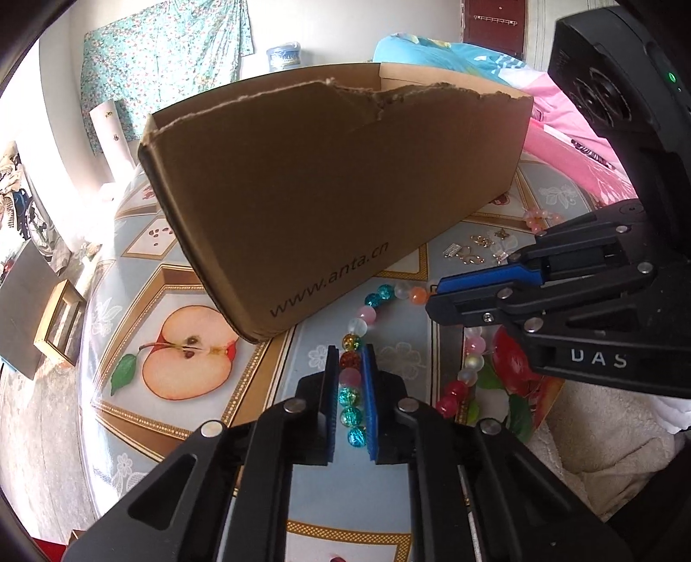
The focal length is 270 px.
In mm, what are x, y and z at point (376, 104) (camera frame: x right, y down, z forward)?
(11, -69, 80)

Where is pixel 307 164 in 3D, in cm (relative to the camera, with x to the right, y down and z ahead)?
(-1.3, -4.4, 8.4)

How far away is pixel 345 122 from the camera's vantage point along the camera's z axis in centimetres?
8.0

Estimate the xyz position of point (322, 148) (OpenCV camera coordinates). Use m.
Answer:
(-0.008, -0.049, 0.083)

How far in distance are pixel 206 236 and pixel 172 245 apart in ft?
0.54

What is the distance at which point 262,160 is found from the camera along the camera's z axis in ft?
0.24

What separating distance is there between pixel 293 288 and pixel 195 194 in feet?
0.22

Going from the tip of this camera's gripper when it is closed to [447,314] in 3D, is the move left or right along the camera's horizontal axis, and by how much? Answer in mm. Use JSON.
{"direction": "right", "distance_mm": 47}

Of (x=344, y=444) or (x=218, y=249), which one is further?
(x=344, y=444)

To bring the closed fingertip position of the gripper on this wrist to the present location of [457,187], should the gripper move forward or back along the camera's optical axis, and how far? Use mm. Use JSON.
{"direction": "forward", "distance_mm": 31}

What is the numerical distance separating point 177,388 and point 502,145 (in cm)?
28.4

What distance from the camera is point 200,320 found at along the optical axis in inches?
5.85

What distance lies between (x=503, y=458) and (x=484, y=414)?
0.212 ft

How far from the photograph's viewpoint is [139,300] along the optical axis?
158 mm

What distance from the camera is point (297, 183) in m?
0.09

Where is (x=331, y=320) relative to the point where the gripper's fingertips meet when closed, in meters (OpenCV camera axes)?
(-0.008, -0.019, 0.017)

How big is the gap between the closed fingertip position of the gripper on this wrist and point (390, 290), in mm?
50

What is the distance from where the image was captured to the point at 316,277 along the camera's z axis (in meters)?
0.13

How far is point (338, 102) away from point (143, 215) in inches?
11.60

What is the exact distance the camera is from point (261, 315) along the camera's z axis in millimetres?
121

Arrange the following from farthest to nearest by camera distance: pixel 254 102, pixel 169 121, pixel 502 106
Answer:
pixel 169 121, pixel 502 106, pixel 254 102

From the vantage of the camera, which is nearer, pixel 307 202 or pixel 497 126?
pixel 307 202

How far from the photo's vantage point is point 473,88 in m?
0.20

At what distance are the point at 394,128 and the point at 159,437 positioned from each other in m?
0.19

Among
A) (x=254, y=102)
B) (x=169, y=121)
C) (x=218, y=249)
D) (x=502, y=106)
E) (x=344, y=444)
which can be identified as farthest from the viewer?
(x=169, y=121)

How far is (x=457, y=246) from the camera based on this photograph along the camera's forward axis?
0.597ft

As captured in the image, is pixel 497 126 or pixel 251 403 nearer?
pixel 251 403
